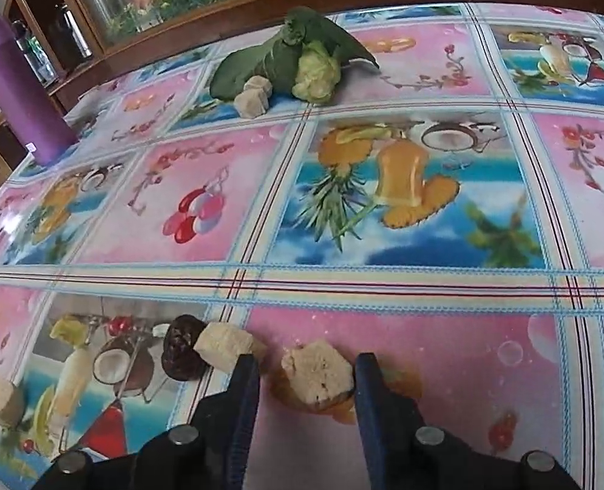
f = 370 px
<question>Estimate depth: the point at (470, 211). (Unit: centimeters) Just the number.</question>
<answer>16.0</answer>
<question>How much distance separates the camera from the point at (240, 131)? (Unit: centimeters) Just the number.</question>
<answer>26.7</answer>
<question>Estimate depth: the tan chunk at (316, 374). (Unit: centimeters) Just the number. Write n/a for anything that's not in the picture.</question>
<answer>12.2</answer>
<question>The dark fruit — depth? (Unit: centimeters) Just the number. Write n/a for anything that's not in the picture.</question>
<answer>13.2</answer>
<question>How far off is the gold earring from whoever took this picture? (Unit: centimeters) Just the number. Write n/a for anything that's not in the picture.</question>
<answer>n/a</answer>
